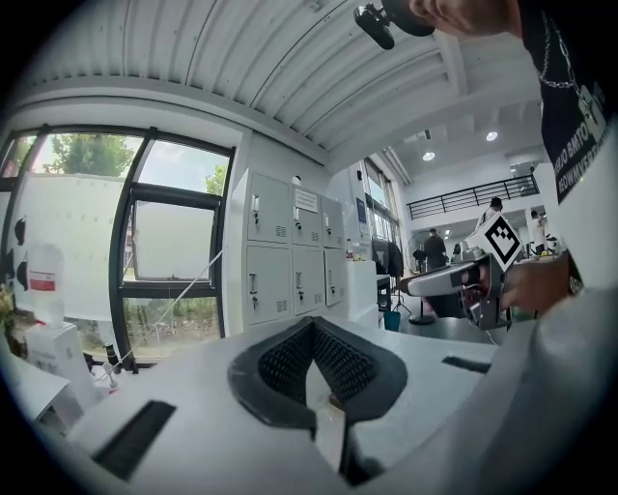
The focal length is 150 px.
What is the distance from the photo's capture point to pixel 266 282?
2.565 feet

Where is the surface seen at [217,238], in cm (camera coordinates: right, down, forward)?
(-86.9, -7.5, 123.3)

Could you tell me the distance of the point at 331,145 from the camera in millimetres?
1867

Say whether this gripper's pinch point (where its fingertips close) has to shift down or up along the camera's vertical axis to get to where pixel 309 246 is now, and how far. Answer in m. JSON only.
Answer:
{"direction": "up", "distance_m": 0.055}

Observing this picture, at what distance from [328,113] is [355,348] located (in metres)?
2.036

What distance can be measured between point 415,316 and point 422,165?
6823 mm

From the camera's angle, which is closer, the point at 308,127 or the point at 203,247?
the point at 203,247

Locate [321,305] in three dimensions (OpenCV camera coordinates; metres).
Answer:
(0.078, 0.442, 1.031)

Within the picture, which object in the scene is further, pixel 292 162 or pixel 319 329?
pixel 292 162

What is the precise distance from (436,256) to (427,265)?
1.982 ft

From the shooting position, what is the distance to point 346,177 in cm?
245.9

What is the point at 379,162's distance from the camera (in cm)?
473.2

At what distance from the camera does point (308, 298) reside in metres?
0.964

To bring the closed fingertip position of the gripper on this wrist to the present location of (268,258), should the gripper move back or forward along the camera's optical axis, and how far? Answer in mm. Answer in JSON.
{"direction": "forward", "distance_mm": 705}

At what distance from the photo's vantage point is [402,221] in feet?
17.798

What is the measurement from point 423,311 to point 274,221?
2781 millimetres

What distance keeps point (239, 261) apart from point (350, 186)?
239.4cm

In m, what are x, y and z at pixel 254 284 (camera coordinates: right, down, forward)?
(-0.299, 0.205, 0.736)

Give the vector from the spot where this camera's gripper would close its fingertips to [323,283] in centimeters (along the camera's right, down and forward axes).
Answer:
(9.4, 23.1, 97.1)

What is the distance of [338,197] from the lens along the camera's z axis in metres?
2.180

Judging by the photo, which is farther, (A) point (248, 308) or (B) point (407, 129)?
(B) point (407, 129)

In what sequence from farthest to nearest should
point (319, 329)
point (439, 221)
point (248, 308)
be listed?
point (439, 221) > point (248, 308) > point (319, 329)

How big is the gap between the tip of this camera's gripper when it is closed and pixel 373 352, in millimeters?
57

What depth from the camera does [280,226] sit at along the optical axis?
895 mm

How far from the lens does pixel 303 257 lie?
0.984 meters

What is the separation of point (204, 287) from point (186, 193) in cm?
87.0

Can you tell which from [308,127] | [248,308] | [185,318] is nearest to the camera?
[248,308]
